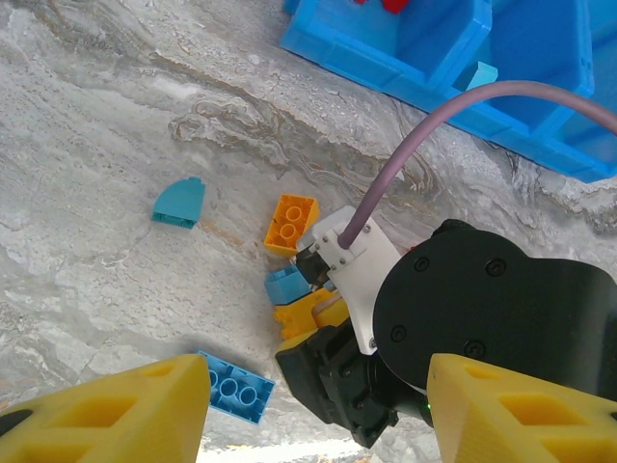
**Question:** Give me the depth of the orange brick located at <292, 223>. I need it in inches.
**Answer:** 12.2 inches.

**Question:** How much is the distance from point <143, 194> to the flat blue brick located at <232, 387>? I need it in inches.
**Answer:** 6.2 inches.

**Question:** The flat blue brick located at <232, 387> is how far from the camera? I need it in inches.
**Answer:** 10.7 inches.

**Question:** Estimate depth: point <19, 263>. I need it in inches.
**Answer:** 9.7 inches.

